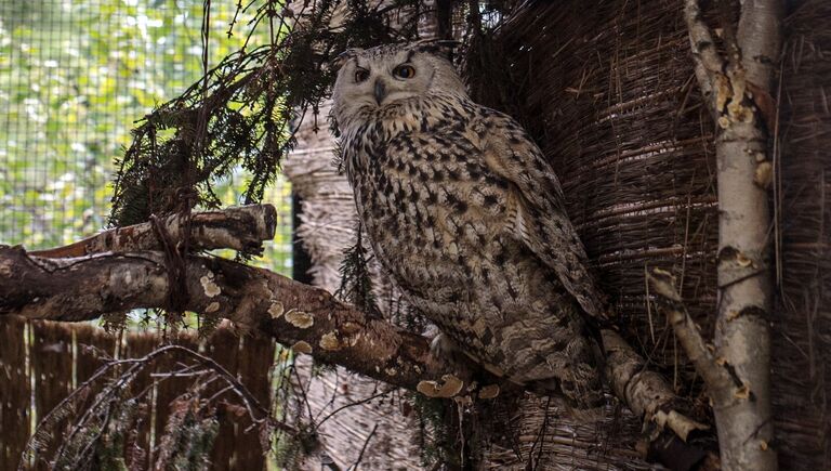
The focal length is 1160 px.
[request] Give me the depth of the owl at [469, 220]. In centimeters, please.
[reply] 162.9 centimeters
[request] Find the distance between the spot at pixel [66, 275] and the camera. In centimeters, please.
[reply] 144.7 centimeters
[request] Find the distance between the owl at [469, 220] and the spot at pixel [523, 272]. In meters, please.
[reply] 0.105 meters
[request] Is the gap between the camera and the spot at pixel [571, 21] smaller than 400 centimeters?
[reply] yes
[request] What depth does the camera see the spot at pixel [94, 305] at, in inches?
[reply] 58.0 inches
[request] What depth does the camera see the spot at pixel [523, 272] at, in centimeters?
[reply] 161.9 centimeters
